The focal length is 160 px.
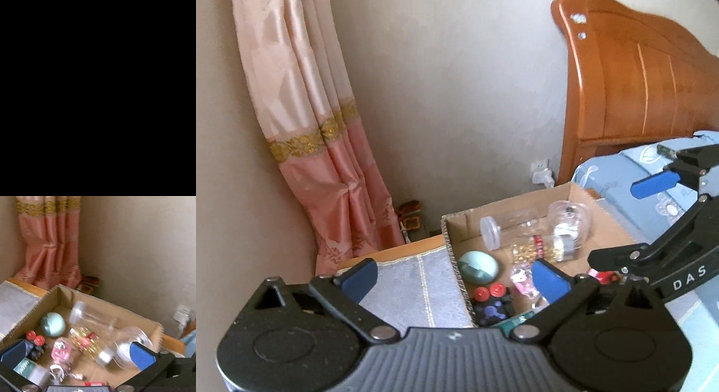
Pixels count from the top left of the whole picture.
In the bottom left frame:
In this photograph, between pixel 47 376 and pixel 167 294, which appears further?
pixel 167 294

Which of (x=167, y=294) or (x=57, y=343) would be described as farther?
(x=167, y=294)

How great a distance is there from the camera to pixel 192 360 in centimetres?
7.8

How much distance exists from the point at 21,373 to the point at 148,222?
0.759 meters

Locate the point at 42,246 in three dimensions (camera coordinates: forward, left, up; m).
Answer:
(0.620, 0.223, 0.200)

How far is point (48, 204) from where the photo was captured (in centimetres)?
48.1

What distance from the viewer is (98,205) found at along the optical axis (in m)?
0.740

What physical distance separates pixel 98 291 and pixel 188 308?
1.880 ft

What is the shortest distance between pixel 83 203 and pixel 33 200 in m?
0.365

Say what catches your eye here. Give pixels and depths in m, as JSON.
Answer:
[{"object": "cardboard box", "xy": [138, 317], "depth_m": 0.336}]

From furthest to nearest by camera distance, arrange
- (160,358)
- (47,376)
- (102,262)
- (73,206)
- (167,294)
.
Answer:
(102,262)
(167,294)
(73,206)
(47,376)
(160,358)

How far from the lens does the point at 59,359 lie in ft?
0.906

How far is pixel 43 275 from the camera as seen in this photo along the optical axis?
680mm

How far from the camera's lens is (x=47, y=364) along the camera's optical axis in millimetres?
274

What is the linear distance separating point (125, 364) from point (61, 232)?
535 millimetres

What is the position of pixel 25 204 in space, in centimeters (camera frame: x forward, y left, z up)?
(49.0, 25.7, 33.7)

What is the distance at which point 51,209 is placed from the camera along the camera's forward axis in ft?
1.625

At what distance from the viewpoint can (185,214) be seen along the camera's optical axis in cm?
58.7
